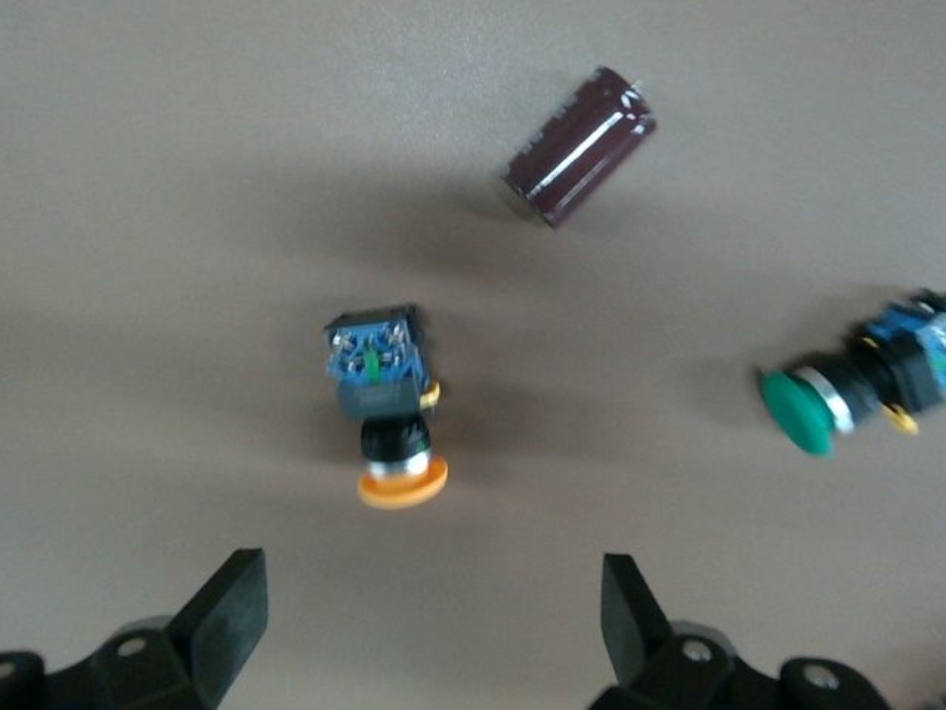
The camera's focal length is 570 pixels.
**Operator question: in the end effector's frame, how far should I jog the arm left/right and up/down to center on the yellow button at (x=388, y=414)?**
You'd move 0.024 metres to the left and 0.028 metres up.

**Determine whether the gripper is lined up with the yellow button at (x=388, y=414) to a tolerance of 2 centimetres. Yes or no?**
no

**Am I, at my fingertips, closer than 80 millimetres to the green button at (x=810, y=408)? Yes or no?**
no

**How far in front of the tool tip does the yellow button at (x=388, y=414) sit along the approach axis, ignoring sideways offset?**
0.072 metres in the pointing direction.

